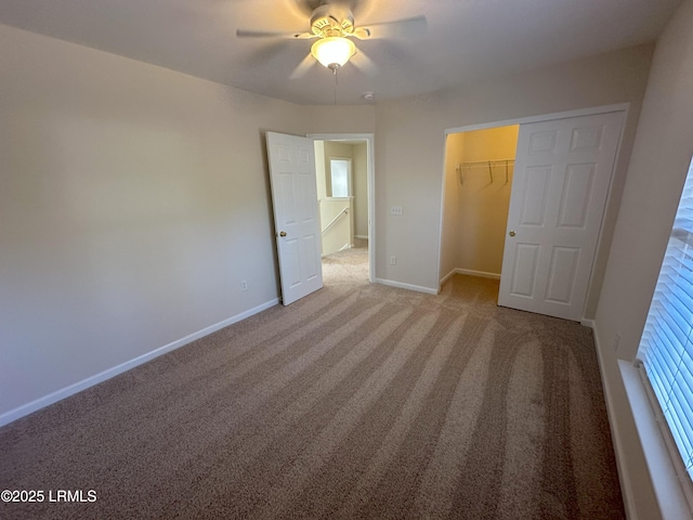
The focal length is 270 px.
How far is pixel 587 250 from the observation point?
263 centimetres

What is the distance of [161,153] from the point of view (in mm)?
2316

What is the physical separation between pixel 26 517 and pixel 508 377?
2822 millimetres

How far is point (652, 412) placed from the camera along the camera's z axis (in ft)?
4.10

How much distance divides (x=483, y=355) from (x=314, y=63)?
279cm

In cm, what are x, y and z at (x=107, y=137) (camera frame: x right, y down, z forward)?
(-176, -91, 202)

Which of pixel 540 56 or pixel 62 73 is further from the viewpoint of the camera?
pixel 540 56

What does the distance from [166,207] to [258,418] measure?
6.22 feet

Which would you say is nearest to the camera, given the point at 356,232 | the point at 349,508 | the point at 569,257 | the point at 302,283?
the point at 349,508

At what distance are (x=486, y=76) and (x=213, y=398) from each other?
3.65m

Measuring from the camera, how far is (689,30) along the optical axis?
1.47m

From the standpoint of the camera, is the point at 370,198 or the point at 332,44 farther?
the point at 370,198

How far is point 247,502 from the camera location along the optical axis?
1301 mm

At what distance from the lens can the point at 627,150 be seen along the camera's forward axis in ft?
7.54

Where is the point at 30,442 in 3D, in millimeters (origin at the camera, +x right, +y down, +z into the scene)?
(-1904, 1100, 1653)

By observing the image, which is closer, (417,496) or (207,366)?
(417,496)

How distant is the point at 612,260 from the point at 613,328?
723 millimetres

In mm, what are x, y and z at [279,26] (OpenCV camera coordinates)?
(-419, -1470, 1727)

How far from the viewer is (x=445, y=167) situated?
3361 millimetres

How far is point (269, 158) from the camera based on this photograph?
3014 millimetres

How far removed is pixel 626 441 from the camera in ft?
4.40

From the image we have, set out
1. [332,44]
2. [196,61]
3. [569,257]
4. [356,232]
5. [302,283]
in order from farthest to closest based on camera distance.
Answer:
1. [356,232]
2. [302,283]
3. [569,257]
4. [196,61]
5. [332,44]

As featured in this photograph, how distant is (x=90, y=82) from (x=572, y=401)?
394cm
